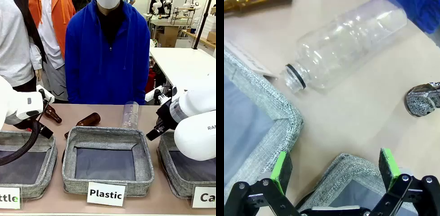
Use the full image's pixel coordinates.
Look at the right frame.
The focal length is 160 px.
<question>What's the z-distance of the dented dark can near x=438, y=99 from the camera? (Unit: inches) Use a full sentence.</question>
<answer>From where the picture was taken, the dented dark can near x=438, y=99 is about 8.0 inches away.</answer>
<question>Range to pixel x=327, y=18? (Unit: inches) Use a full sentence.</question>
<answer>The camera sees pixel x=327, y=18 at a depth of 11.2 inches.</answer>
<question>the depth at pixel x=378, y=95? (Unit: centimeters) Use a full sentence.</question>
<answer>From the lens, pixel x=378, y=95 is about 27.6 centimeters away.</answer>
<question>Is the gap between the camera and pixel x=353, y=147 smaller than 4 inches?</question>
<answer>No</answer>
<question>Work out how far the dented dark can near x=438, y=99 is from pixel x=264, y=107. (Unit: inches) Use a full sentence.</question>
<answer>The vector from the dented dark can near x=438, y=99 to pixel x=264, y=107 has a length of 9.9 inches.</answer>
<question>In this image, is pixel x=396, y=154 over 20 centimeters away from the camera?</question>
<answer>Yes</answer>
